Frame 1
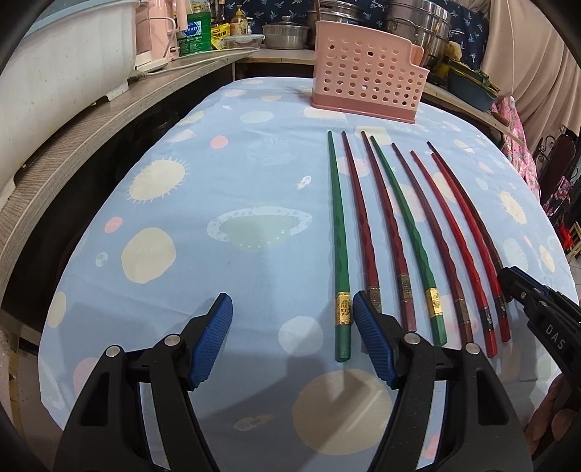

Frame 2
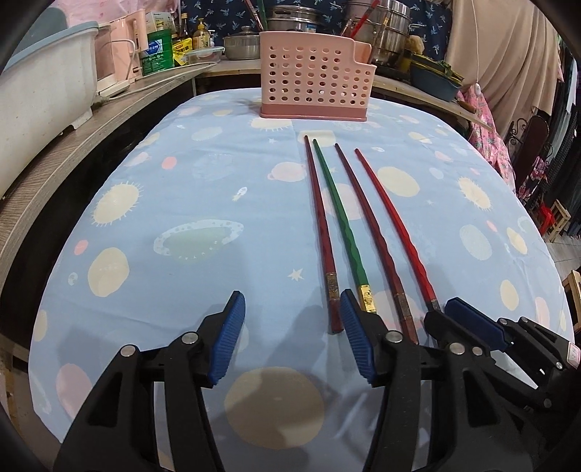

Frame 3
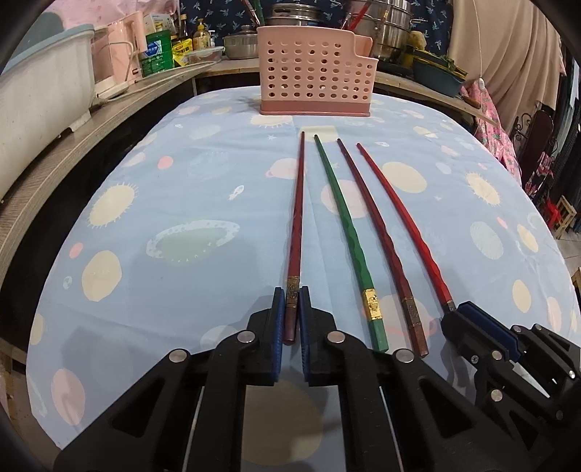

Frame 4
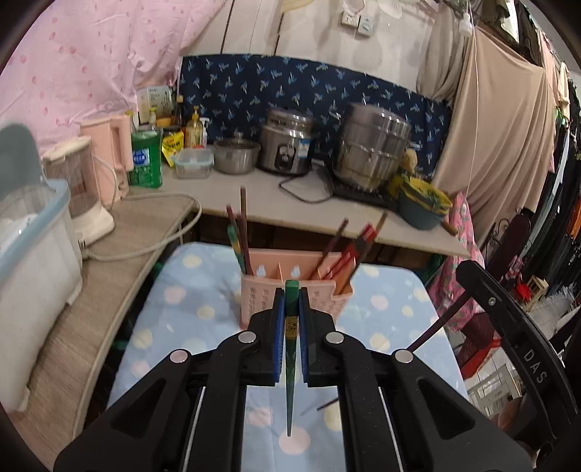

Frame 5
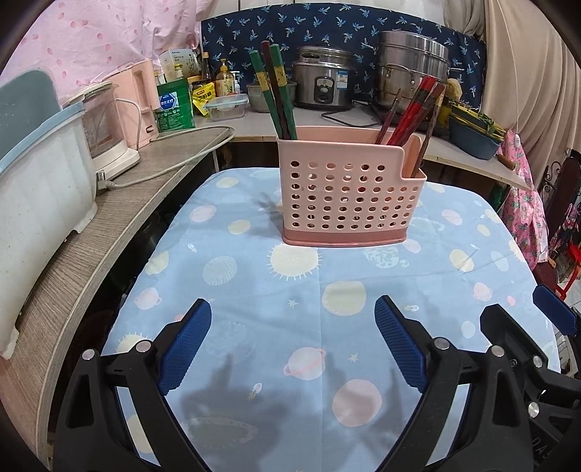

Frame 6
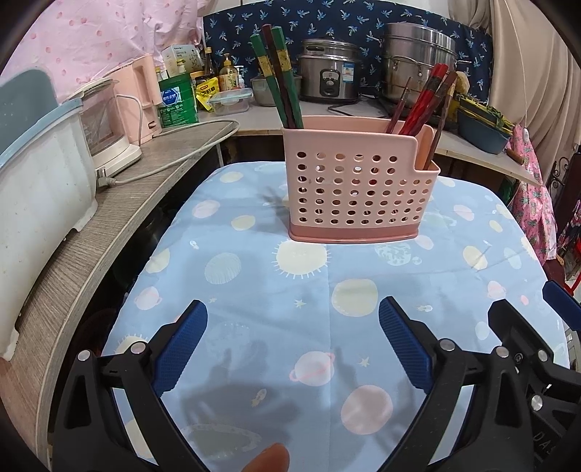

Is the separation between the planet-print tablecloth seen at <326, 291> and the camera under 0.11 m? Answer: no
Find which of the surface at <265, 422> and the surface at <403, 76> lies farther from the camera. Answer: the surface at <403, 76>
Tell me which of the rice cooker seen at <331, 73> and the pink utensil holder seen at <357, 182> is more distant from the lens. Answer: the rice cooker
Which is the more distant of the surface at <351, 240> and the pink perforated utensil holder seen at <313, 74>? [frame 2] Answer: the pink perforated utensil holder seen at <313, 74>
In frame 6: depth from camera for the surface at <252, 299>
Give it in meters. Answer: 0.231 m
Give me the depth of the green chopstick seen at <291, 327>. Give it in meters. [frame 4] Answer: 0.114 m
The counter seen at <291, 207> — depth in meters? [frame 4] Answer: 0.706 m
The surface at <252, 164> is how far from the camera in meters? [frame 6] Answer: 0.453 m
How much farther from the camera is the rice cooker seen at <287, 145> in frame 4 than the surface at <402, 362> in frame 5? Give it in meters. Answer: 0.730 m
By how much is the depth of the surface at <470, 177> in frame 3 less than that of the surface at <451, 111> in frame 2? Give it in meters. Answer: 0.313 m
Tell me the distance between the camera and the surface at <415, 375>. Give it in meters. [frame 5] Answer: 0.063 m
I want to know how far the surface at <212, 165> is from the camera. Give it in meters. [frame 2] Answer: 0.228 m
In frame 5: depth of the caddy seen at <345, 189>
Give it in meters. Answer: 0.247 m
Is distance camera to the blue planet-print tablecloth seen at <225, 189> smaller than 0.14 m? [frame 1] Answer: no
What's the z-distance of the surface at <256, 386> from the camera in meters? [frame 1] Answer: 0.096 m
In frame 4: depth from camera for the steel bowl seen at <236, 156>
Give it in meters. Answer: 0.783 m
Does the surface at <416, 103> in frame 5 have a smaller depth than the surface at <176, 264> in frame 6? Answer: yes
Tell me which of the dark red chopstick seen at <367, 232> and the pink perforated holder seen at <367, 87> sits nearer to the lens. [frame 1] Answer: the dark red chopstick
